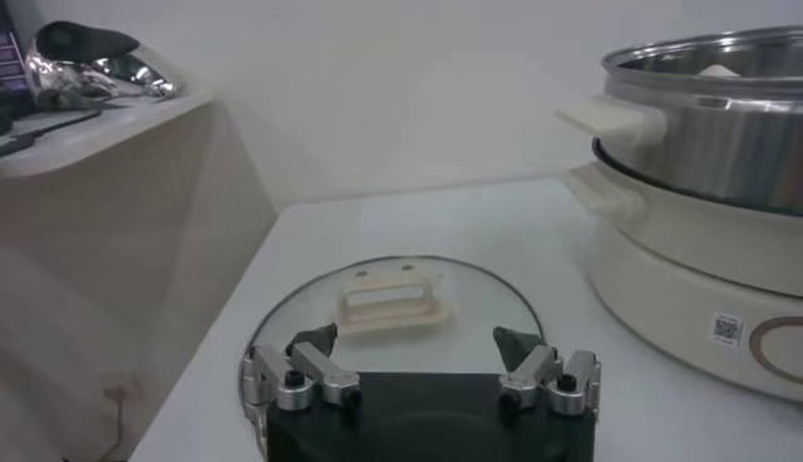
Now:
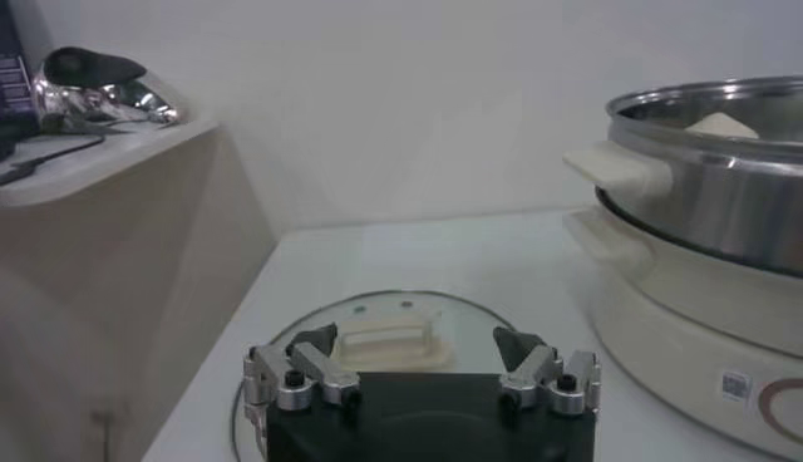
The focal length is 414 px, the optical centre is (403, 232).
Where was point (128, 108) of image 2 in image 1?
[124, 83]
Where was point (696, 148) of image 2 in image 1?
[692, 92]
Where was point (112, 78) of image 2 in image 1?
[105, 52]
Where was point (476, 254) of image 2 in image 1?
[475, 220]
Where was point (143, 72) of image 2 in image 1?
[136, 45]
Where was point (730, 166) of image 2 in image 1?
[727, 108]
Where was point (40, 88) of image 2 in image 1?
[34, 65]
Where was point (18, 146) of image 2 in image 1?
[15, 123]
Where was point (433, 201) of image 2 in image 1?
[432, 171]
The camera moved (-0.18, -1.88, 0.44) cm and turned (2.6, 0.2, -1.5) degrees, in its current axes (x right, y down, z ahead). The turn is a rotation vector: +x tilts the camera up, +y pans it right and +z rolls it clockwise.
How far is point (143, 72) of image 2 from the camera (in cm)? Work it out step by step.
Same point in image 1: (136, 45)
Lens distortion: small
Corrected for the turn = (136, 45) rotated by (-2.6, -0.2, 1.5) degrees = (144, 60)
Disparity in y = 60 - 72 = -12 px
Pixels from centre = 60 - 232 = -172 px
Depth = (focal length * move down - pixels from centre * move ahead) / disparity = (414 * (-1.88) - (-172) * 0.44) / (-12) = (-778.32 - (-75.68)) / (-12) = -702.64 / (-12) = 58.6 cm
